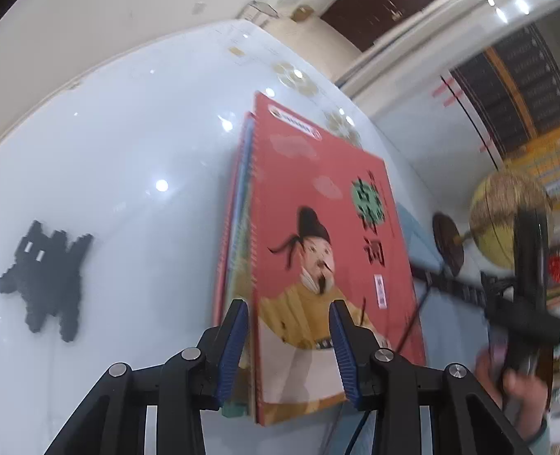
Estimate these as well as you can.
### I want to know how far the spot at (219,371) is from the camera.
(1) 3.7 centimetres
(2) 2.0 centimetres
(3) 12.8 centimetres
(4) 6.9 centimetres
4

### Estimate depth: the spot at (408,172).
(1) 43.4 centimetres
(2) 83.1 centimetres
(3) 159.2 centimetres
1

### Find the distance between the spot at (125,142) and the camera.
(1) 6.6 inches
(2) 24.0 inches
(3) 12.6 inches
1

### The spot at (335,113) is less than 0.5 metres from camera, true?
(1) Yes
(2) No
1

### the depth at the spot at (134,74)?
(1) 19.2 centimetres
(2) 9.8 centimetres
1

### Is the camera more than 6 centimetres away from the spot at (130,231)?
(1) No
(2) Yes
2

